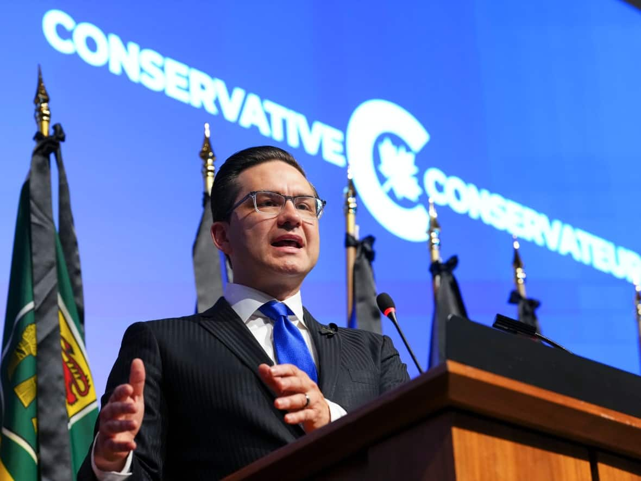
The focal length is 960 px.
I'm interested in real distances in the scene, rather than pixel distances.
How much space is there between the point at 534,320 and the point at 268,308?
10.9 feet

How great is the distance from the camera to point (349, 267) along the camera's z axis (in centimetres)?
464

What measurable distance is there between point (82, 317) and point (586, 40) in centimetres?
427

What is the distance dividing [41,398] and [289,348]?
1392 mm

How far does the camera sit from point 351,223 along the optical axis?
186 inches

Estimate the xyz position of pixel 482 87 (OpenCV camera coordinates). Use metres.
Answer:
(0.97, -0.92, 5.73)

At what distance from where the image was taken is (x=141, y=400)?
61.8 inches

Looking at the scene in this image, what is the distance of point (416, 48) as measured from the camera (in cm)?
554

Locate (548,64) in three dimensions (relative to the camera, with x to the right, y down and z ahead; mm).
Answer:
(1456, -1124, 6121)

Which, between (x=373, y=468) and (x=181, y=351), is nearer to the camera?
(x=373, y=468)

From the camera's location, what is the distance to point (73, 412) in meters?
3.21

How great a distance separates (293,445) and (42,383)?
2001 millimetres

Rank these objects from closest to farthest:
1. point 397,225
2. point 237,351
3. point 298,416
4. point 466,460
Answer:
point 466,460 → point 298,416 → point 237,351 → point 397,225

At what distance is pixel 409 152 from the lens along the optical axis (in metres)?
5.27

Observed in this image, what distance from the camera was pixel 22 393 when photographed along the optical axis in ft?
10.3

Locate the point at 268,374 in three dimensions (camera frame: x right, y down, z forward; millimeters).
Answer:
(-88, 225, 1611)

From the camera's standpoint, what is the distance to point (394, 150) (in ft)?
17.1

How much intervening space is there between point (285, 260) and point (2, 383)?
1.48 metres

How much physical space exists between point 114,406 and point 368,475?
482 mm

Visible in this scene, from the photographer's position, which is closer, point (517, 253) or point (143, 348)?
point (143, 348)

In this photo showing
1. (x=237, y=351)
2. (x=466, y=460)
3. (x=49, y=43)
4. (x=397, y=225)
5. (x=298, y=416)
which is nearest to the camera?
(x=466, y=460)

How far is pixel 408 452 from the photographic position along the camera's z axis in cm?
122

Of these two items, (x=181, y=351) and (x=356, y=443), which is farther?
(x=181, y=351)
